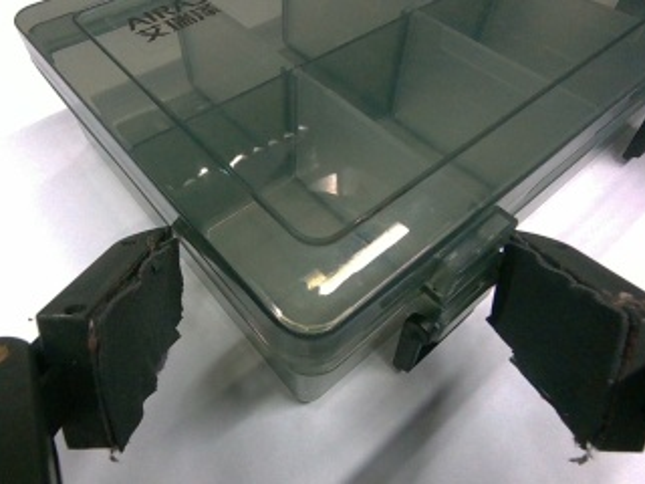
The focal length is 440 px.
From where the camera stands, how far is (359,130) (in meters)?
0.106

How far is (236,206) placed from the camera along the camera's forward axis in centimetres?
8.9

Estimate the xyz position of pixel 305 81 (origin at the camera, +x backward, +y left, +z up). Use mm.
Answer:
(-116, 5, 43)

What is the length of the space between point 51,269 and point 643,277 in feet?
0.586

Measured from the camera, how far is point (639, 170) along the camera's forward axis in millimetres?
162

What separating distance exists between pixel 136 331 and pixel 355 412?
61 mm

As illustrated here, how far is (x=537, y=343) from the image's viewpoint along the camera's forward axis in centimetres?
7.9

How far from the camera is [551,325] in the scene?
0.075 m

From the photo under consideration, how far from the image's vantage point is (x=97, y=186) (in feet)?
0.481

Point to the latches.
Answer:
(438, 303)

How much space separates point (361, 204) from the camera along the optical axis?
9.1 cm

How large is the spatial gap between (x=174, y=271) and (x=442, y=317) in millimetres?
56

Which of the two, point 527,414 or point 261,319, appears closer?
point 261,319

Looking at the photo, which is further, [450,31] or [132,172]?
[450,31]

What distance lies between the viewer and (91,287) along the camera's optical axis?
2.69 inches

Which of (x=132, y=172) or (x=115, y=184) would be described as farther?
(x=115, y=184)

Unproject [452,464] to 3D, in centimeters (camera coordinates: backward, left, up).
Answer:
(-10.4, -3.0, -5.2)

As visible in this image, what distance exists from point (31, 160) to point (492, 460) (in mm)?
174
